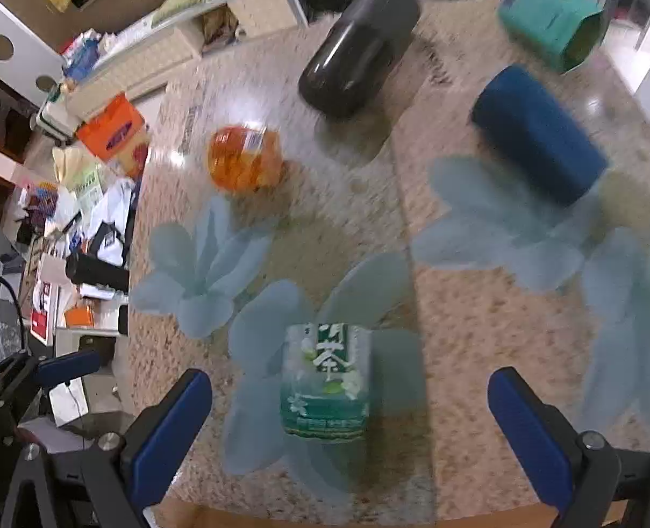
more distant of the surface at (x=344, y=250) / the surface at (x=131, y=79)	the surface at (x=131, y=79)
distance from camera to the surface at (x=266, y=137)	11.0 inches
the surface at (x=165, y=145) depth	15.6 inches
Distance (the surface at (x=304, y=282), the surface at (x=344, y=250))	1.8 inches
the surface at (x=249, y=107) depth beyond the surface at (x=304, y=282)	3.1 inches
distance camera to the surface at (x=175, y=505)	10.6 inches
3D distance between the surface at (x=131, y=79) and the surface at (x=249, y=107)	74.9 inches
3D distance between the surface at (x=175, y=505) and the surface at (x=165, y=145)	17.8 inches
